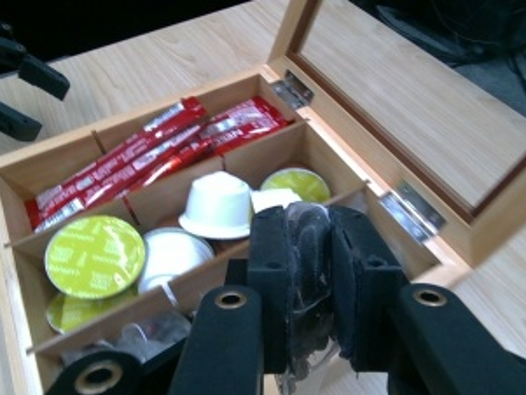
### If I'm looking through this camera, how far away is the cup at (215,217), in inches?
9.4 inches.

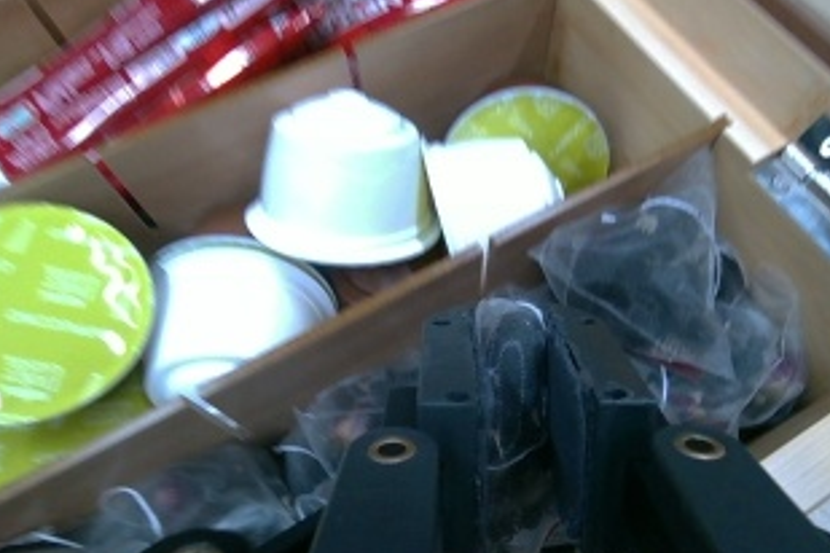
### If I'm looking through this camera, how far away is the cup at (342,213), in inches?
5.6 inches.

